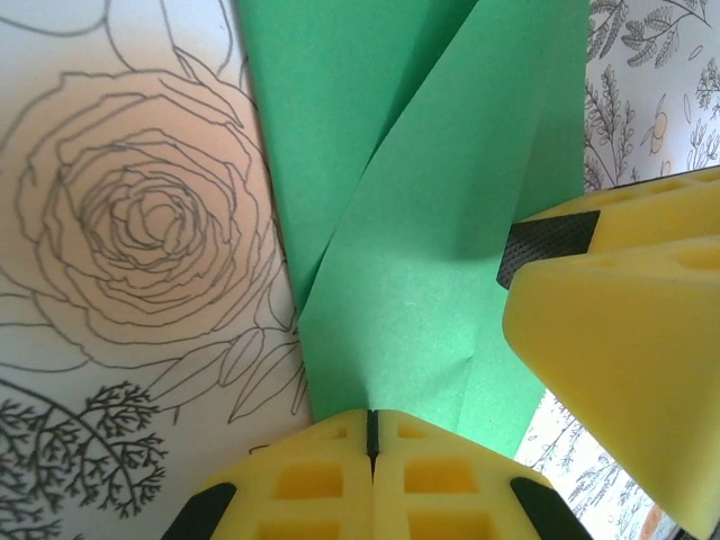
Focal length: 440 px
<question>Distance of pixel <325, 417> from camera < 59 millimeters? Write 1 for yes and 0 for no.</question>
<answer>0</answer>
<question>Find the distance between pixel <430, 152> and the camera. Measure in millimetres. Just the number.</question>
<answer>83</answer>
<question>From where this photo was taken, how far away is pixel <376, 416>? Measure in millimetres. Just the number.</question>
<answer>85</answer>
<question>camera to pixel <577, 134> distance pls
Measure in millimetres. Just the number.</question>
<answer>115</answer>
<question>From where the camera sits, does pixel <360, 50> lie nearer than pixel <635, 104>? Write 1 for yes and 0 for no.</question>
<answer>1</answer>
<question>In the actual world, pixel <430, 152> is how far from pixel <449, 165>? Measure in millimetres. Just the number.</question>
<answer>6</answer>
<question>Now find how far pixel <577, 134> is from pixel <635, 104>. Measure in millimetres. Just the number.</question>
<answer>36</answer>
